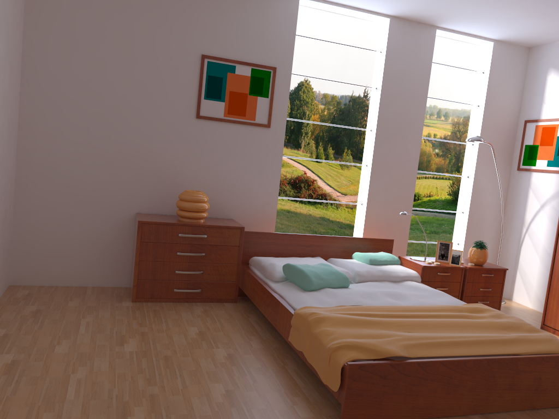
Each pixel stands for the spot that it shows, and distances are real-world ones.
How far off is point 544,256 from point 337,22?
3.88 metres

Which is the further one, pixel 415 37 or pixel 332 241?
pixel 415 37

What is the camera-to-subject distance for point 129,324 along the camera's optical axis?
3.16 m

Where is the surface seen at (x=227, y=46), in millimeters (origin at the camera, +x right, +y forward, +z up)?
(-431, 4002, 1352)

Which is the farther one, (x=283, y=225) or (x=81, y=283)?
(x=283, y=225)

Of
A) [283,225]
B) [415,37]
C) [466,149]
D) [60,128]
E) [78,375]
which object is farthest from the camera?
[283,225]

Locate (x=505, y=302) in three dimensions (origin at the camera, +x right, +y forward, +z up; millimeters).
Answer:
(2259, 4845, -931)

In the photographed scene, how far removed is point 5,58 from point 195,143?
4.83 ft

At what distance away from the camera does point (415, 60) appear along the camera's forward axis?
180 inches

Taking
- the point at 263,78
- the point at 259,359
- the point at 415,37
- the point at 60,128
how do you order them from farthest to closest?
the point at 415,37 > the point at 263,78 > the point at 60,128 > the point at 259,359

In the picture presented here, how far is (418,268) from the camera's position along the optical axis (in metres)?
4.10

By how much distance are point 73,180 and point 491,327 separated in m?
3.12

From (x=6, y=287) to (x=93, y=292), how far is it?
611 mm

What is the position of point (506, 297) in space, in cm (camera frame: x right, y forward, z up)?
(236, 505, -91)

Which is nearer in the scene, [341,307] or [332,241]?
[341,307]

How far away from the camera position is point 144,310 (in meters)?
3.48

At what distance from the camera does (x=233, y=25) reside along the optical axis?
13.1 ft

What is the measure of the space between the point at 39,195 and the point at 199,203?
122 cm

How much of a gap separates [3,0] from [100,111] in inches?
40.2

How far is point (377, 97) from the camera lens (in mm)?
4553

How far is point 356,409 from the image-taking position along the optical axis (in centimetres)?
221

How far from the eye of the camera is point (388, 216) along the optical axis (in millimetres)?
4698

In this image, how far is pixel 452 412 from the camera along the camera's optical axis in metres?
2.39
